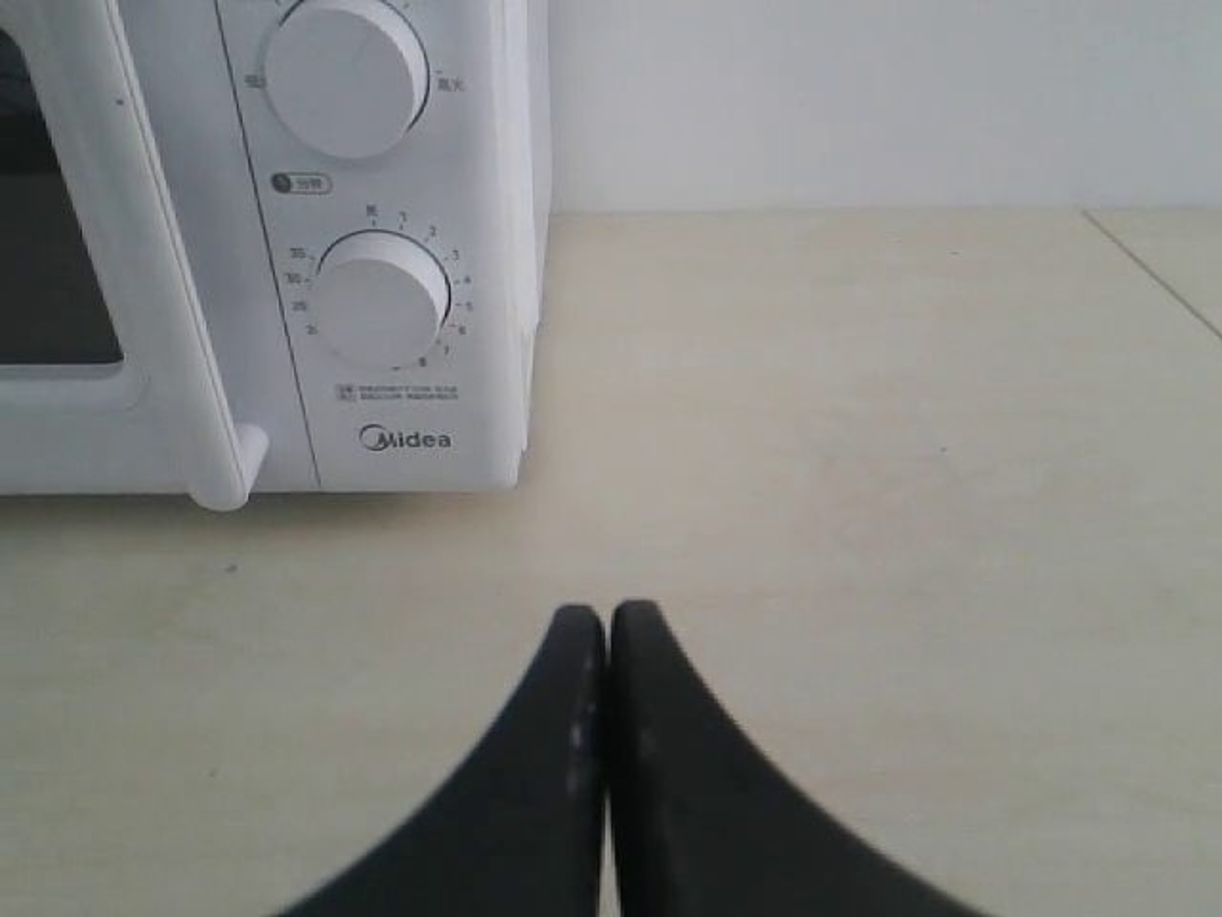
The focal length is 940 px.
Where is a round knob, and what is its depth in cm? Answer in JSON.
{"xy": [346, 65], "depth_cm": 27.2}
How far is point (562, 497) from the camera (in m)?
0.42
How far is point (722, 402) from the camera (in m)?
0.48
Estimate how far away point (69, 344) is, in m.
0.35
